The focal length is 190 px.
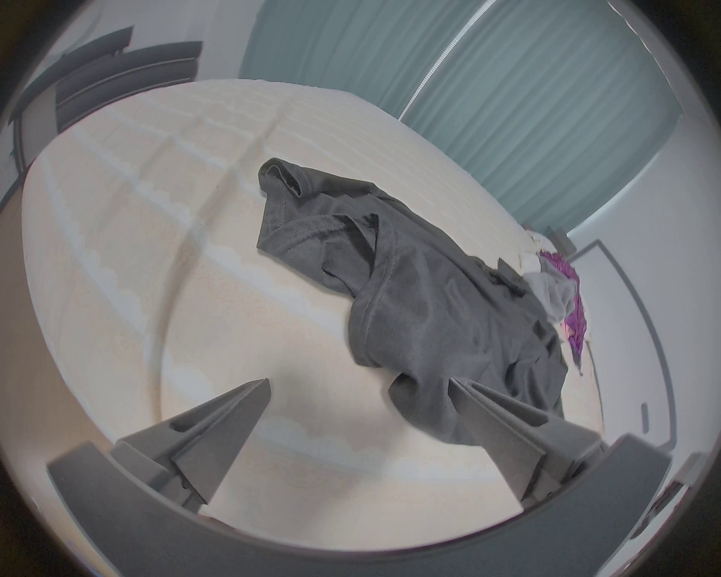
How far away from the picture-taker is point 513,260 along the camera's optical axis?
46.1cm

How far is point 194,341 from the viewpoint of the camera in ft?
0.287

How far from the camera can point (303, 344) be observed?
0.117m

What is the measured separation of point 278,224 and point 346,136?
12.51 inches

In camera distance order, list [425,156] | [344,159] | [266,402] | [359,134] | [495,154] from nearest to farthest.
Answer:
1. [266,402]
2. [344,159]
3. [359,134]
4. [425,156]
5. [495,154]

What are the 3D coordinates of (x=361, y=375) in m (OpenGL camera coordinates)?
(0.001, -0.059, -0.123)

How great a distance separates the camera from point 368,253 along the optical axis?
0.540 ft

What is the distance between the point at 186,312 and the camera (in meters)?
0.092

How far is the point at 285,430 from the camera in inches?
3.41

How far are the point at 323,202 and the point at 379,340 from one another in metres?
0.135

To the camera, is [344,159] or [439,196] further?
[439,196]

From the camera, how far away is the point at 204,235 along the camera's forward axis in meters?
0.117

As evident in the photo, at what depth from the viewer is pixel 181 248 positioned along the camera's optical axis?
10.5 cm

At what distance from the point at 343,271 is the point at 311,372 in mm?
76

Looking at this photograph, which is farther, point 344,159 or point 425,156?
point 425,156

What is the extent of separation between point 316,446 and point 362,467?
3.1cm

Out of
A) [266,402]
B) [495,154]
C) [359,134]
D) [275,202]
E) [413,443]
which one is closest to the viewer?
[266,402]

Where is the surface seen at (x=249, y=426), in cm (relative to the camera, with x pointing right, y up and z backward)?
(-4.9, -6.2, -6.8)

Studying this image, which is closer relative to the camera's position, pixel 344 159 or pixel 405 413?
pixel 405 413

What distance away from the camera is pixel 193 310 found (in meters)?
0.094

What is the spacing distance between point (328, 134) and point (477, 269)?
0.352 metres

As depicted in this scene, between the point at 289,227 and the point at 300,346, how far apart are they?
0.090 m

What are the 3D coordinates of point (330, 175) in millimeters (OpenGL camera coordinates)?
(-29, 109, -172)
